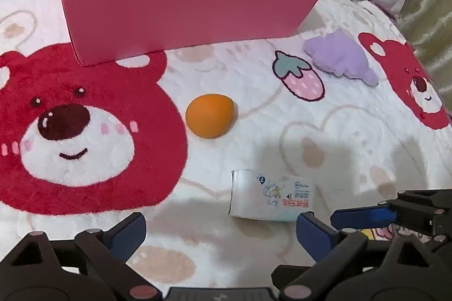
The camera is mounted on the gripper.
Suppose the robot wants the purple plush to leave its view as fast as possible. Should it rotate the camera right or left?
left

Moving leftward in the image from the orange sponge egg at (210, 115), is the gripper heading away from or toward the purple plush?
away from

If objects in the photo were listed from top to bottom, which of the purple plush or the white tissue pack would come later?
the white tissue pack

